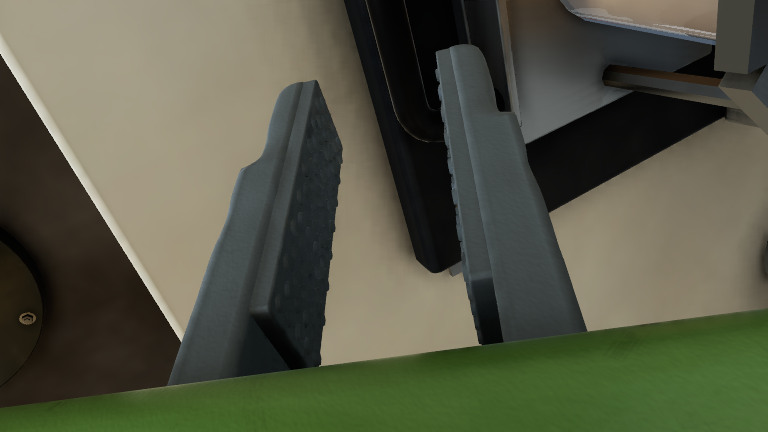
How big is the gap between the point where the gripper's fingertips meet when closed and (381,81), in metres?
0.057

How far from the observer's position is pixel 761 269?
428 mm

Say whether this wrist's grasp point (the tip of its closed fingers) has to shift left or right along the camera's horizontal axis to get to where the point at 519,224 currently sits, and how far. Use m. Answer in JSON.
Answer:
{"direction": "right", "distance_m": 0.019}

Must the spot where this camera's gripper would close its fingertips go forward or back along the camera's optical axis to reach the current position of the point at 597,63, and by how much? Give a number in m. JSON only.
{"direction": "forward", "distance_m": 0.084}

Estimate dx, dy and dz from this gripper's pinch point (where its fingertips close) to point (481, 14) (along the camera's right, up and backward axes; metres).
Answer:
(0.034, 0.032, -0.039)

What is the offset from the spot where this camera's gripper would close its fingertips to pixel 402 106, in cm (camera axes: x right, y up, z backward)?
(0.6, -0.1, -3.4)

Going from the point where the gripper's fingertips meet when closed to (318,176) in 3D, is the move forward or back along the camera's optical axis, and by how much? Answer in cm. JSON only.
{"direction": "back", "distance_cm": 3.0}

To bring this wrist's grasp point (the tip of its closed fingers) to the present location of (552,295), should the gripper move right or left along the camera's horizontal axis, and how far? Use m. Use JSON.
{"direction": "right", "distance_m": 0.021}

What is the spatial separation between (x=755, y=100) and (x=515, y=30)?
3.76 inches

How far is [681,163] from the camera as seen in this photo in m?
0.327

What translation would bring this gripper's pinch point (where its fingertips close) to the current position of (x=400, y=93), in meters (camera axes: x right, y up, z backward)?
(0.005, 0.003, -0.031)

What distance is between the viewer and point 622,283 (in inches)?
13.60

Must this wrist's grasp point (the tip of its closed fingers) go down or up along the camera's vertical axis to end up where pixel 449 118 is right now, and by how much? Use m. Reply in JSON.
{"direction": "down", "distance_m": 0.019}

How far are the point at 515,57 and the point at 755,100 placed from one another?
95 millimetres

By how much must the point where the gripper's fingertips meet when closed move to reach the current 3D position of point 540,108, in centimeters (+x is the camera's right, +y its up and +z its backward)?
(6.7, 0.8, -7.9)

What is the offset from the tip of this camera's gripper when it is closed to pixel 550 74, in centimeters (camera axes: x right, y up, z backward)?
(7.0, 2.1, -7.5)

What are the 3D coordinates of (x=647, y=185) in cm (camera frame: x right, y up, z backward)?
(16.5, 1.9, -32.0)

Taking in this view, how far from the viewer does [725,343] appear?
43 millimetres

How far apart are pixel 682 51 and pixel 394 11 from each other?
16.7 centimetres

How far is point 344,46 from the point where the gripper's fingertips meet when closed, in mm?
70
